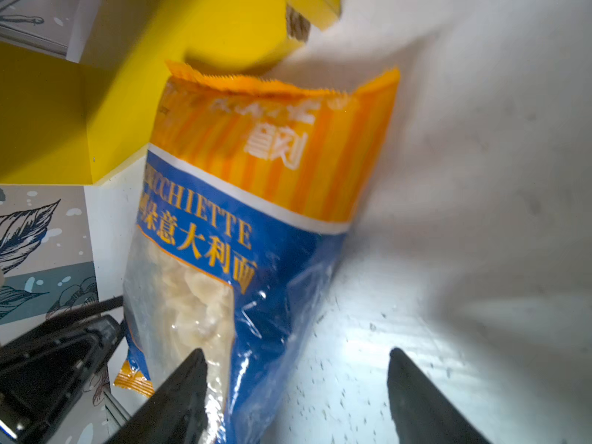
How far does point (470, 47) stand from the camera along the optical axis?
0.09m

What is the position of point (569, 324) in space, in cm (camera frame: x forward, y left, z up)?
(8.0, -8.8, -3.1)

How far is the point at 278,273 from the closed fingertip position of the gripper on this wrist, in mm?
31

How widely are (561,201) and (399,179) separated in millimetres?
51

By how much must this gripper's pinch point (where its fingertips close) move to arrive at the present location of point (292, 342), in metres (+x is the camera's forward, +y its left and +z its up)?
(0.025, 0.001, -0.005)

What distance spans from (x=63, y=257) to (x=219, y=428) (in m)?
0.65

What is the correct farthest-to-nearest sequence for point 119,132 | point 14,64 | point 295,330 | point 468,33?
point 14,64
point 119,132
point 295,330
point 468,33

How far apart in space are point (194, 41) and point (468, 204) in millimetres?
205

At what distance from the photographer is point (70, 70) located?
429mm

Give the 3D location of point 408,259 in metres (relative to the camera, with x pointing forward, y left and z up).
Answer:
(0.111, -0.051, -0.016)

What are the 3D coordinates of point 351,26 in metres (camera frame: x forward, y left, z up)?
(0.115, -0.026, 0.086)

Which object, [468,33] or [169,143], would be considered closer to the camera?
[468,33]

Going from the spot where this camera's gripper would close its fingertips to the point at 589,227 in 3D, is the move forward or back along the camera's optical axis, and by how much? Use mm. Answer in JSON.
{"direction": "back", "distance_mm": 20}

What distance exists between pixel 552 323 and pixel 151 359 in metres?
0.21

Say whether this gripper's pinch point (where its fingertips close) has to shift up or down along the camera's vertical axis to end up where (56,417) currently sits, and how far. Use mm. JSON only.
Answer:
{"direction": "down", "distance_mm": 72}

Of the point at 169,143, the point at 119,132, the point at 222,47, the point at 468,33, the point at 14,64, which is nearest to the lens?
the point at 468,33

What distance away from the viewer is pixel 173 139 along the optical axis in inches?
5.47

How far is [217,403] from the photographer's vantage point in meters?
0.13

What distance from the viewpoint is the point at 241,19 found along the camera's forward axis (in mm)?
147

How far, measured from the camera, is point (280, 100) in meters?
0.11

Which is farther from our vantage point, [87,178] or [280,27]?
[87,178]

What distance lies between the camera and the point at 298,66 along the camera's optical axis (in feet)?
0.45

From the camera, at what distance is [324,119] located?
0.311 feet

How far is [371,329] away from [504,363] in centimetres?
5.2

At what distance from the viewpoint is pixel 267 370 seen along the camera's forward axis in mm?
118

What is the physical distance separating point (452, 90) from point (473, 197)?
39 mm

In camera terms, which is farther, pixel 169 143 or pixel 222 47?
pixel 222 47
